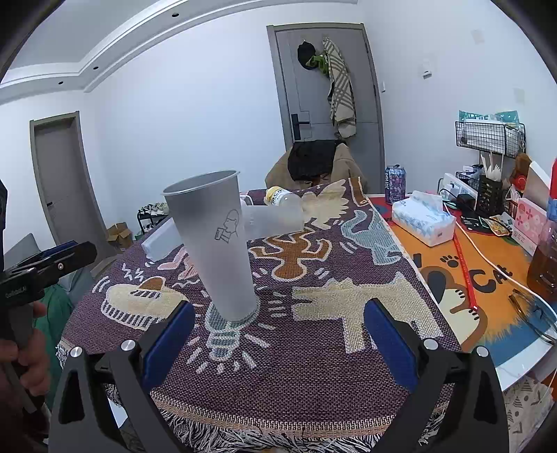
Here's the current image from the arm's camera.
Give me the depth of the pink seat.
I can't spot any pink seat.
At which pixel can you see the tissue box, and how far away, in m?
423,222, 0.356 m
